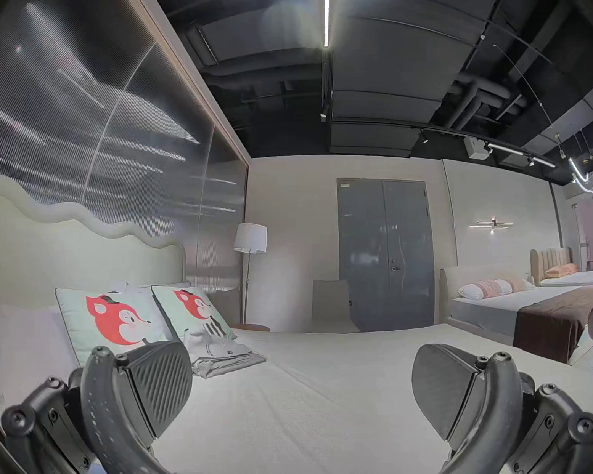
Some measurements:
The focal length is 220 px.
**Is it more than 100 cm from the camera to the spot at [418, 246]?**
yes

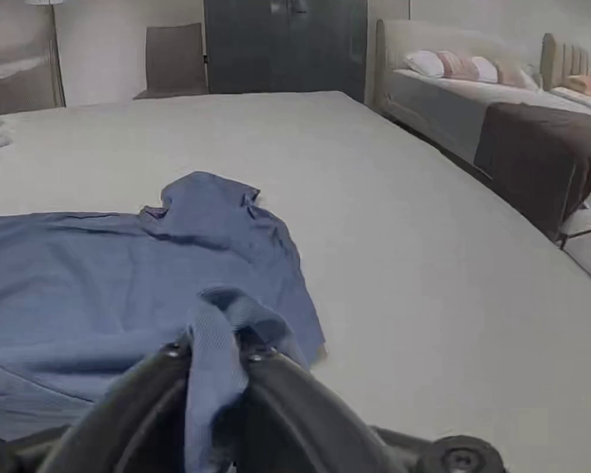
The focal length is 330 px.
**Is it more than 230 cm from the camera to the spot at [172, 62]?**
no

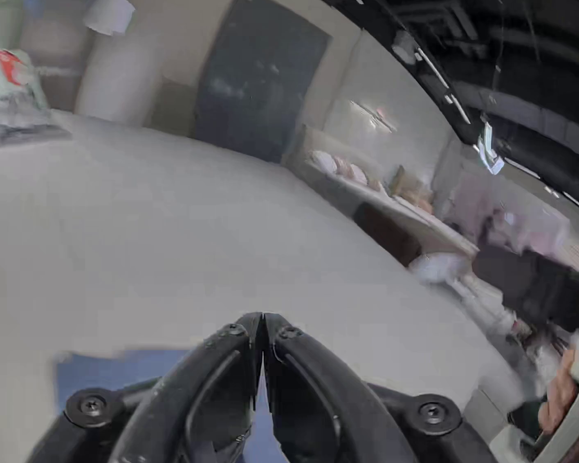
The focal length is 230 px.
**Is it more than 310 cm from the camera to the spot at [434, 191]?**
yes

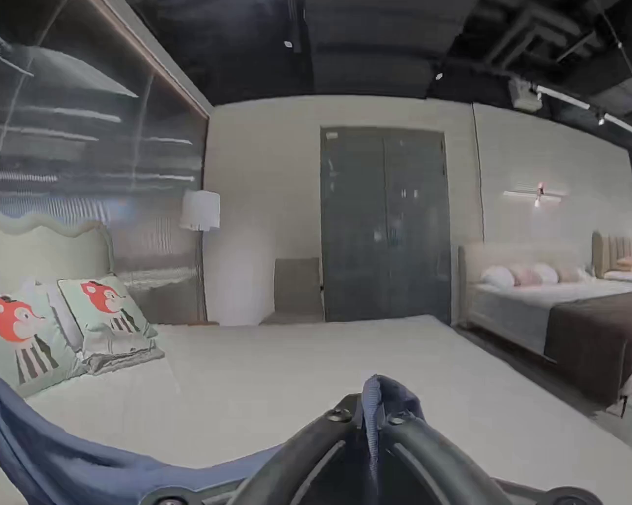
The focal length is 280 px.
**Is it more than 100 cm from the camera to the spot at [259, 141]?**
yes

